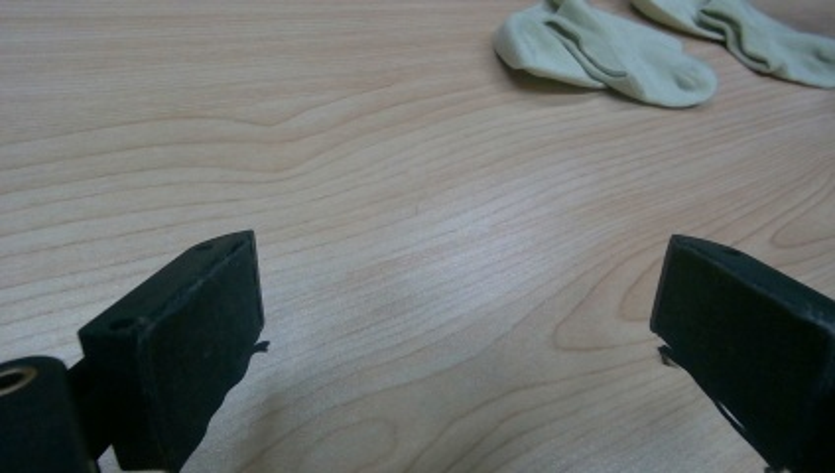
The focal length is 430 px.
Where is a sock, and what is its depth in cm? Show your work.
Pixel: (627, 54)
Edges: (548, 23), (711, 92)
Apparent size = √((711 − 548)² + (92 − 23)²) = 177 px
Real size ≈ 9.5 cm
Depth = focal length × real size / apparent size = 430 × 9.5 / 177 = 23.1 cm
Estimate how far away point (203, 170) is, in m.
0.15
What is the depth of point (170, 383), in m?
0.06
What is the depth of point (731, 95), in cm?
24.7
